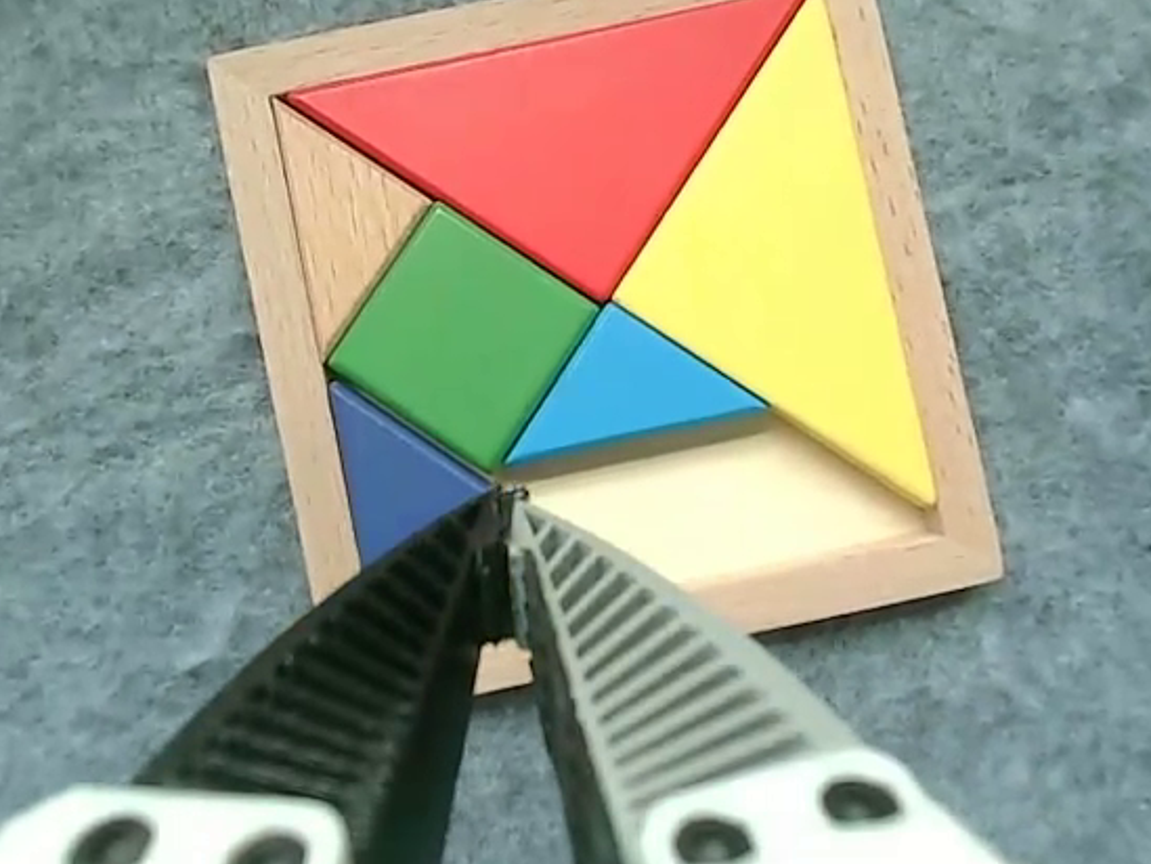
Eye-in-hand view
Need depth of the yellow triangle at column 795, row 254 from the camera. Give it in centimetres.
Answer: Roughly 16.8 centimetres from the viewpoint.
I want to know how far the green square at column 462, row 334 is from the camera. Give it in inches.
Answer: 6.6 inches or so.
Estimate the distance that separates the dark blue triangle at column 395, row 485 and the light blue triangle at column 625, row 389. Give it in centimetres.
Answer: 4.4 centimetres or so.
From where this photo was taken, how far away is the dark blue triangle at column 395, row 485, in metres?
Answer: 0.167 metres.
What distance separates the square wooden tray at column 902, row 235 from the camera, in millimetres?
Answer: Depth: 169 millimetres.
